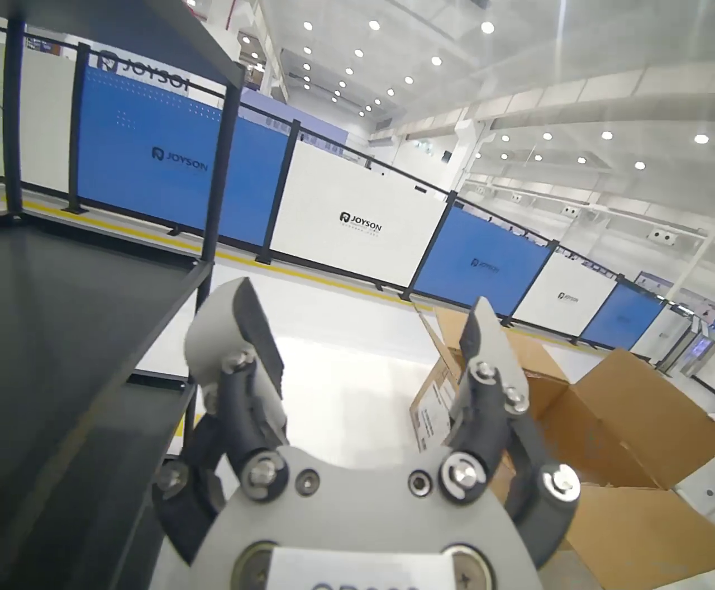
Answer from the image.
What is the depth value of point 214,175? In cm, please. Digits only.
47.8
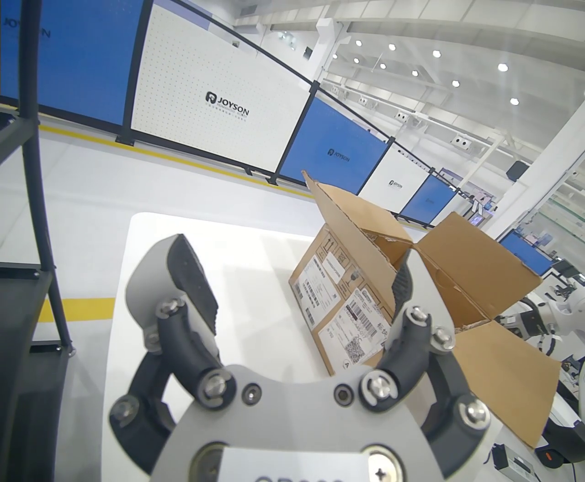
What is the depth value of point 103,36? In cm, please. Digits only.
136.8
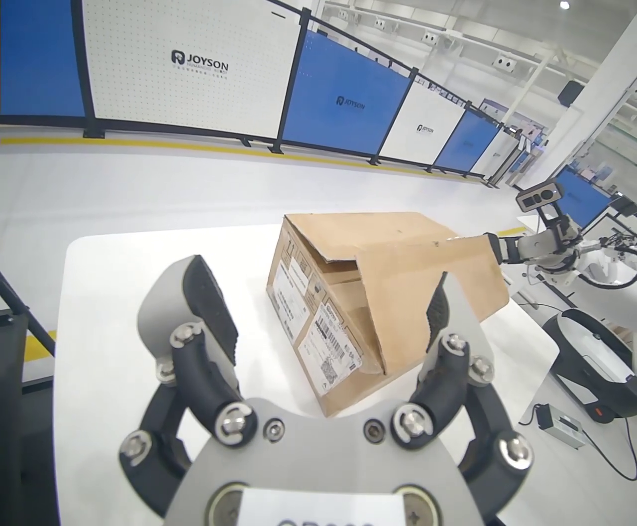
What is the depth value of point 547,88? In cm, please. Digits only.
416.2
